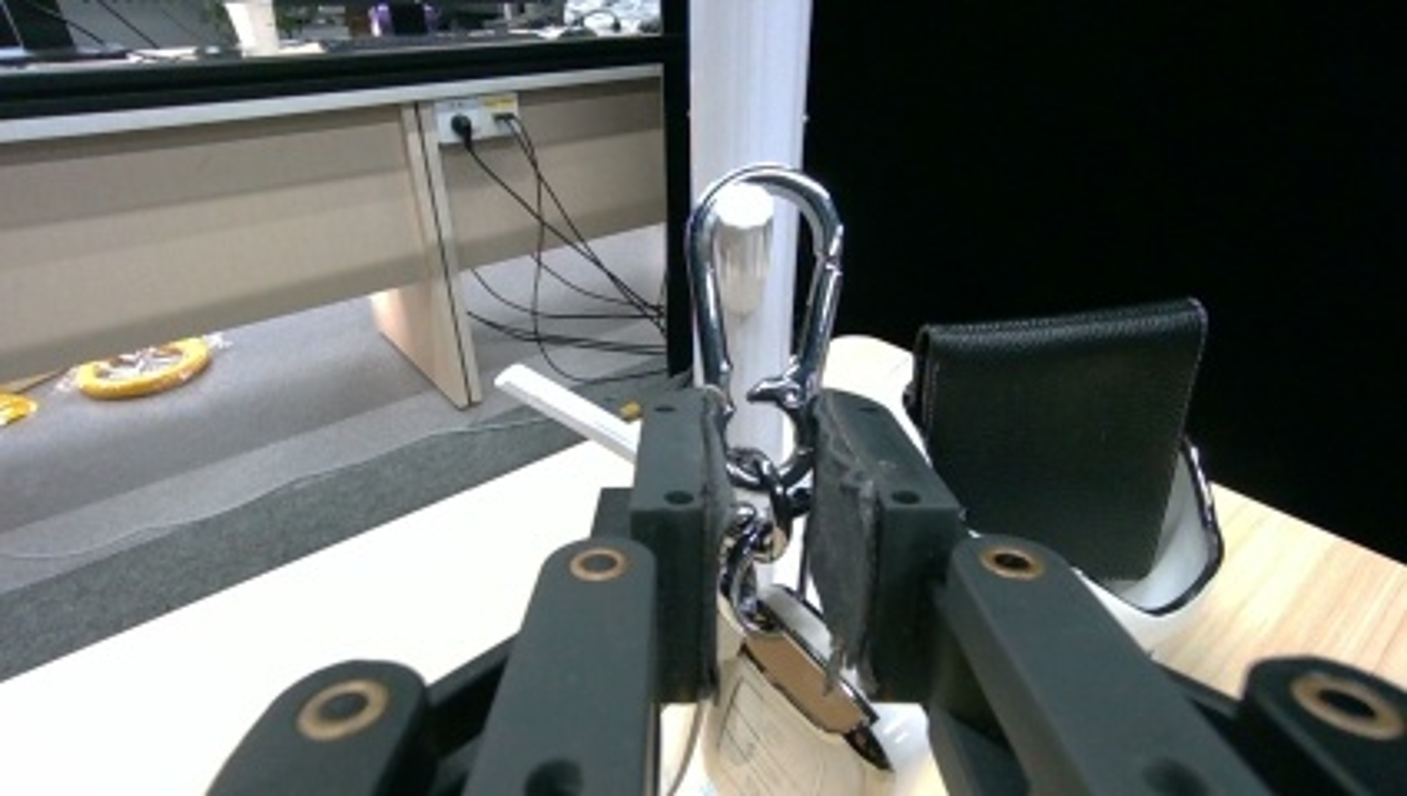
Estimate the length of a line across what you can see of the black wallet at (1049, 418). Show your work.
Real span ≈ 10.0 cm
Edges: (910, 387), (1178, 447)
Span in pixels = √((1178 - 910)² + (447 - 387)²) = 275 px
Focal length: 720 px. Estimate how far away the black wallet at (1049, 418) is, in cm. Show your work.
Depth = focal length · real span / span in pixels = 720 · 10.0 / 275 = 26.2 cm
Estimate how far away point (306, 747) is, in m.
0.051
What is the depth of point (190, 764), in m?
0.253
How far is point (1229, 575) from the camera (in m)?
0.328
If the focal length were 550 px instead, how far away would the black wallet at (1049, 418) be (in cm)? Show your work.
Depth = focal length · real span / span in pixels = 550 · 10.0 / 275 = 20.0 cm
